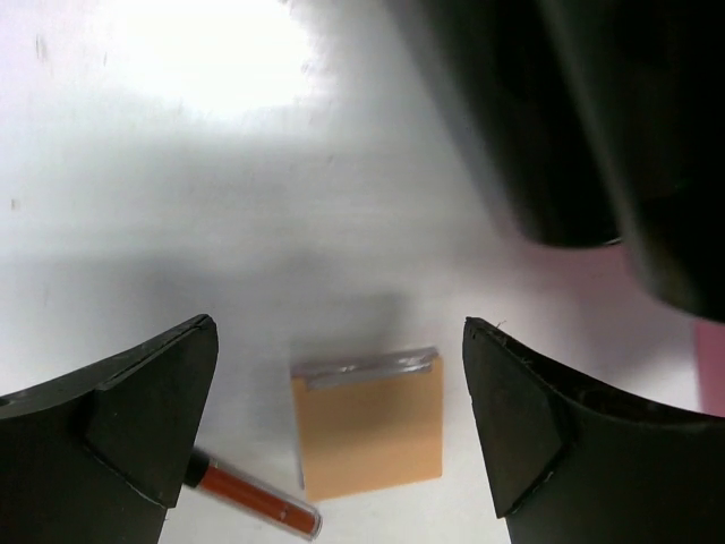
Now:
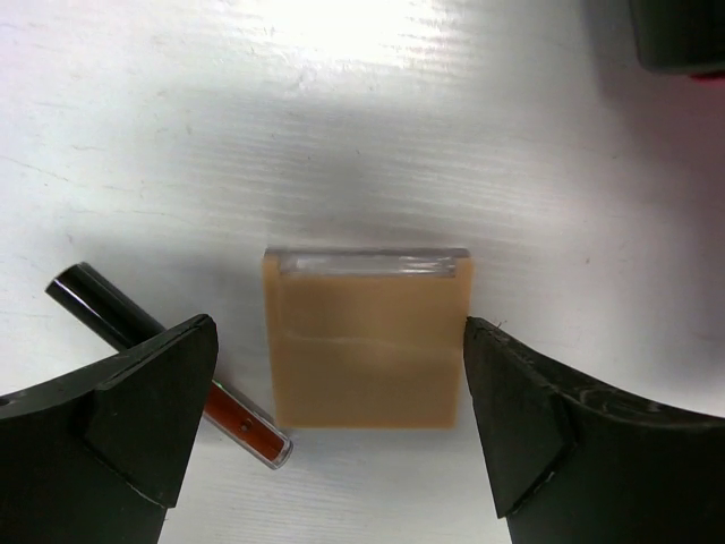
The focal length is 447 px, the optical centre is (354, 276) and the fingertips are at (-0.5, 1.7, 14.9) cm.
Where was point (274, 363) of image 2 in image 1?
[302, 459]
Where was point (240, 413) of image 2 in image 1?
[279, 503]
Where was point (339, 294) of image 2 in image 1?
[351, 397]
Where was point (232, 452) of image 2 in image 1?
[270, 534]
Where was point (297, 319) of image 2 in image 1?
[321, 421]
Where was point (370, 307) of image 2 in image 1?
[375, 403]
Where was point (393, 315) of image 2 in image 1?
[392, 406]
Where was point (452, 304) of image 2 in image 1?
[431, 391]
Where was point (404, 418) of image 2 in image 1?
[406, 478]
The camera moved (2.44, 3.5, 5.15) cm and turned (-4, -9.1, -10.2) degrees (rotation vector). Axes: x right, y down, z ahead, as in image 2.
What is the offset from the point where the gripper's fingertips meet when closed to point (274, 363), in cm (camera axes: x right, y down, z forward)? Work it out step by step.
In image 1: (302, 459)
Lens distortion: small
Corrected for the turn = (302, 459) rotated by (4, 9.1, 10.2) degrees = (346, 416)
Parallax in x = 346 - 274 = 72 px
Pixels from centre = 346 - 354 = -8 px
Depth = (focal length * move right - pixels from centre * move ahead) / parallax = (447 * 2.44 - (-8) * 5.15) / 72 = (1090.68 - (-41.2)) / 72 = 1131.88 / 72 = 15.7 cm
Right of the camera = (x - centre x) * depth / focal length = (274 - 354) * 15.7 / 447 = -2.8 cm
Down from the camera = (y - centre y) * depth / focal length = (363 - 276) * 15.7 / 447 = 3.1 cm
From the fingertips = (right, down, depth) - fingertips = (-2.8, 3.1, 15.7) - (-0.5, 1.7, 14.9) = (-2.3, 1.4, 0.8) cm
If I closed now, would that point be between the fingertips? maybe
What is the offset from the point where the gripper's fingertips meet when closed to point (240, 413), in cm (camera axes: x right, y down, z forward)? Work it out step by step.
In image 1: (279, 503)
Lens distortion: small
Corrected for the turn = (279, 503) rotated by (4, 9.1, 10.2) degrees = (317, 451)
Parallax in x = 317 - 240 = 77 px
Pixels from centre = 317 - 354 = -37 px
Depth = (focal length * move right - pixels from centre * move ahead) / parallax = (447 * 2.44 - (-37) * 5.15) / 77 = (1090.68 - (-190.55)) / 77 = 1281.23 / 77 = 16.6 cm
Right of the camera = (x - centre x) * depth / focal length = (240 - 354) * 16.6 / 447 = -4.2 cm
Down from the camera = (y - centre y) * depth / focal length = (413 - 276) * 16.6 / 447 = 5.1 cm
From the fingertips = (right, down, depth) - fingertips = (-4.2, 5.1, 16.6) - (-0.5, 1.7, 14.9) = (-3.7, 3.4, 1.7) cm
If I closed now, would that point be between the fingertips? no
